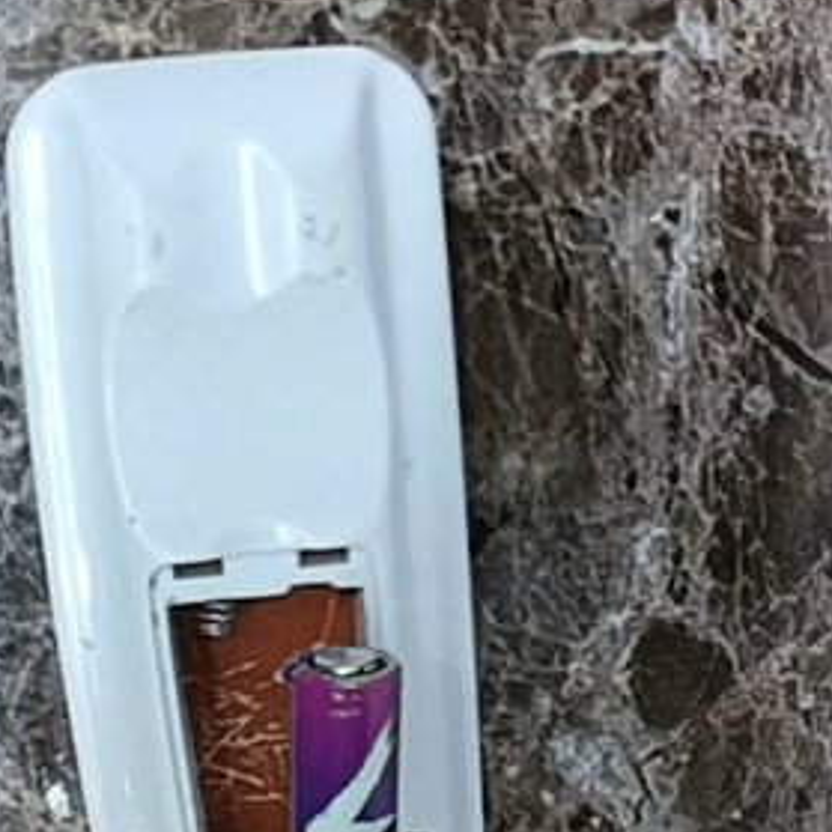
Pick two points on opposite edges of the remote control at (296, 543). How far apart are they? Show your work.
True size: about 4.7 cm
Opposite edges: (47, 566), (463, 528)
Apparent size = sqrt((463 - 47)^2 + (566 - 528)^2) = 418 px
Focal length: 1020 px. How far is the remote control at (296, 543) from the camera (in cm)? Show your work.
Distance from the camera = focal length * true size / apparent size = 1020 * 4.7 / 418 = 11.5 cm
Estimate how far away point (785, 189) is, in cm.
13.4
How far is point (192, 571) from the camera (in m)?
0.107
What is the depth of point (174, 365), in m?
0.105
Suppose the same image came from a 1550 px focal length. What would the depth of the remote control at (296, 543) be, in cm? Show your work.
Distance from the camera = focal length * true size / apparent size = 1550 * 4.7 / 418 = 17.4 cm
